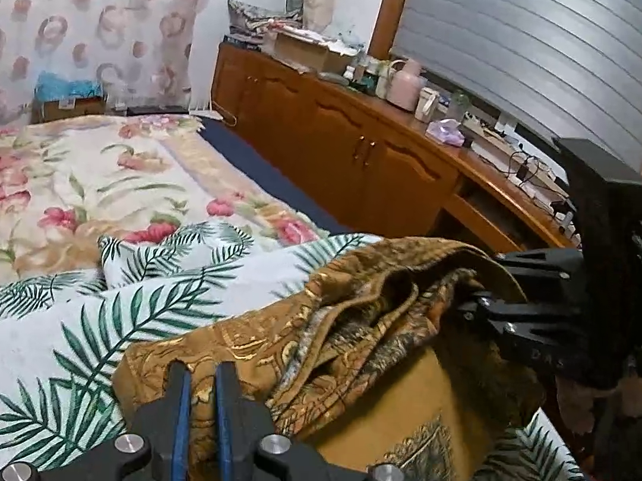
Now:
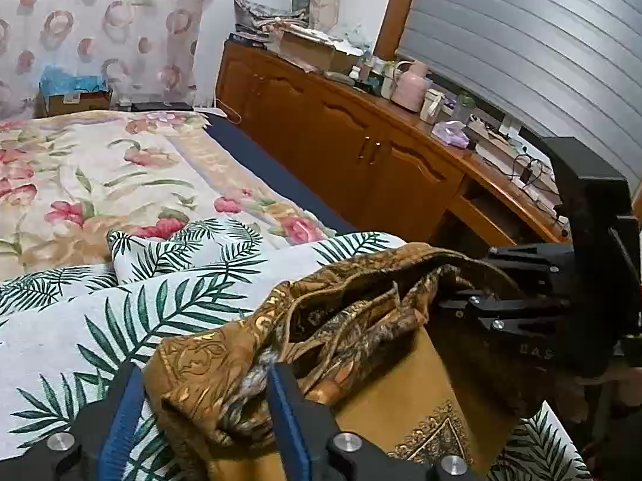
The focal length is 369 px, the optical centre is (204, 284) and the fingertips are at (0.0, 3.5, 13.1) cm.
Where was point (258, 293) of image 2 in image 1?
[234, 298]
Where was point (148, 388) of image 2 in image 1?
[117, 393]
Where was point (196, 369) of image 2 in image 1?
[161, 373]
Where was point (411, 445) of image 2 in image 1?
[400, 454]
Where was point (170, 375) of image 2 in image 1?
[136, 379]
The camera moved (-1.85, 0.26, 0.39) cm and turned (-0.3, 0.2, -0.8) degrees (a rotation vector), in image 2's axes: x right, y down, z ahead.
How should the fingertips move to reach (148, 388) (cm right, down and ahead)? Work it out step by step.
In image 1: (117, 393)
Lens distortion: too large to triangulate
Estimated depth ≈ 18.1 cm
Right of the camera ≈ -2.8 cm
Down from the camera ≈ 5.3 cm
From the fingertips = (right, down, depth) - fingertips = (-2.8, 5.3, 18.1) - (0.0, 3.5, 13.1) = (-2.8, 1.8, 5.0) cm
Would closing now pinch that exact spot? no
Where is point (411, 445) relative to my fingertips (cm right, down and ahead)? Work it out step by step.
In image 1: (400, 454)
Lens distortion: too large to triangulate
Estimated depth ≈ 14.0 cm
Right of the camera ≈ 9.6 cm
Down from the camera ≈ 7.5 cm
From the fingertips = (right, down, depth) - fingertips = (9.6, 7.5, 14.0) - (0.0, 3.5, 13.1) = (9.6, 4.0, 0.9) cm
Would closing now pinch that exact spot? no
